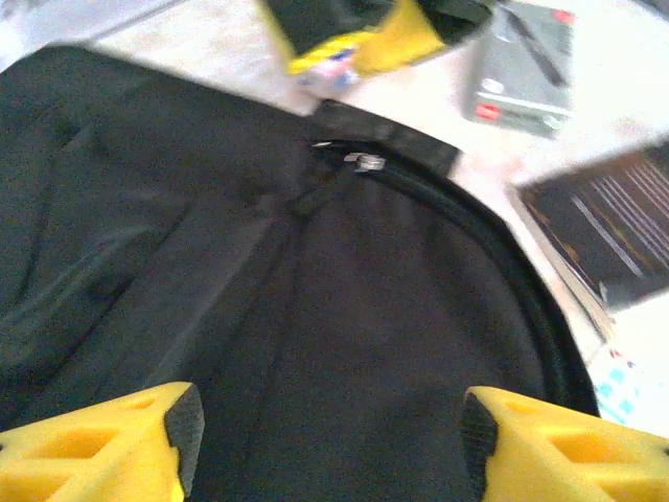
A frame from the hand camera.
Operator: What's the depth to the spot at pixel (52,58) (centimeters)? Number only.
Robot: 28.8
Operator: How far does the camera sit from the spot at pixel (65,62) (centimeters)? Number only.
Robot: 28.8
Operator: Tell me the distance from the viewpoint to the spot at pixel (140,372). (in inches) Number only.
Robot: 7.4
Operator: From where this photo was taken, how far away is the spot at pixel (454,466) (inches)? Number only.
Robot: 7.7
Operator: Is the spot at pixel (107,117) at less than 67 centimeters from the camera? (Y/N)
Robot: Y
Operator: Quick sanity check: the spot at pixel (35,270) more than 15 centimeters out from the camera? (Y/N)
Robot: Y
